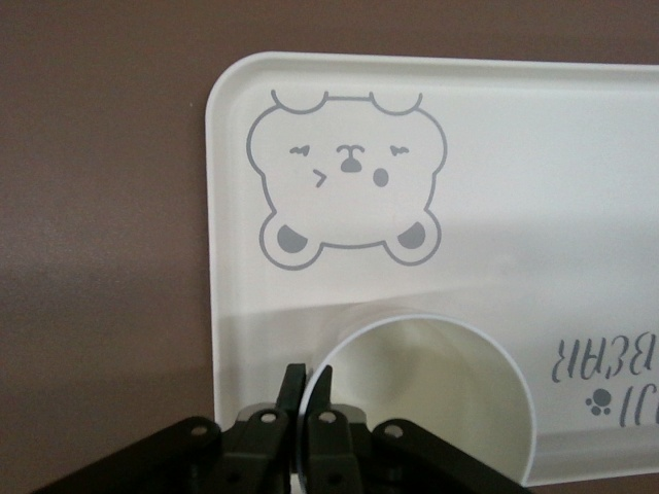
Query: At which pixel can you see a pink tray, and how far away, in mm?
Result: I can't answer that: there isn't a pink tray in the photo.
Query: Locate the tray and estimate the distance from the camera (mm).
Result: column 516, row 186, 216 millimeters
